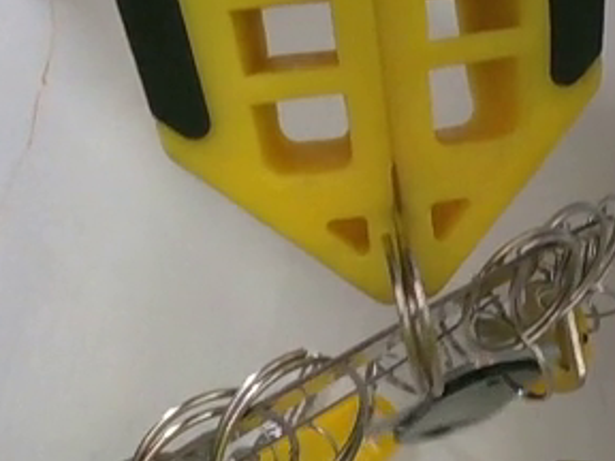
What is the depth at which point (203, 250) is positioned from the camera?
0.892 feet

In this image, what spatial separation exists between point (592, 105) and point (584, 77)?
231 mm

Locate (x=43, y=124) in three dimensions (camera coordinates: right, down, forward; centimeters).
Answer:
(-8.4, -3.4, 28.5)

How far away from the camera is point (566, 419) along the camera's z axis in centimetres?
26.0

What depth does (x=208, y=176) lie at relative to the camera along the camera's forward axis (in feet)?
0.33

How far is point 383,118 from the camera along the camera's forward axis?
9.6 cm

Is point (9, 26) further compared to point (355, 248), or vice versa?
point (9, 26)

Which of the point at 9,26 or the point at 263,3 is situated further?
the point at 9,26

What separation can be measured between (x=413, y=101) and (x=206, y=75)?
2.3 cm

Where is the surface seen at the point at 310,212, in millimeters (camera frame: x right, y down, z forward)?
(1, -2, 102)

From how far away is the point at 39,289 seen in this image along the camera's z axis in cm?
26.3

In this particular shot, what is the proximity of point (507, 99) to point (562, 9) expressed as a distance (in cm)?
1.3

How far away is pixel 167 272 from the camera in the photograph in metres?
0.27

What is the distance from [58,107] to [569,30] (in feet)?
0.74

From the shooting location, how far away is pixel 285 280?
0.887 feet

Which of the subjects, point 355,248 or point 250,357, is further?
point 250,357

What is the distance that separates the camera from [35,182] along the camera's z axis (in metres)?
0.28

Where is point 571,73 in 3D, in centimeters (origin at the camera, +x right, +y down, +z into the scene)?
(3.1, -1.8, 9.4)

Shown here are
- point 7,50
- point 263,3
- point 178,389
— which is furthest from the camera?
point 7,50

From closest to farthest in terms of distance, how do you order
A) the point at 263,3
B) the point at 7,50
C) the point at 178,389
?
1. the point at 263,3
2. the point at 178,389
3. the point at 7,50

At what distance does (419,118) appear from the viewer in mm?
96

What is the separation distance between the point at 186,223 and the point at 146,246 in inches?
0.57
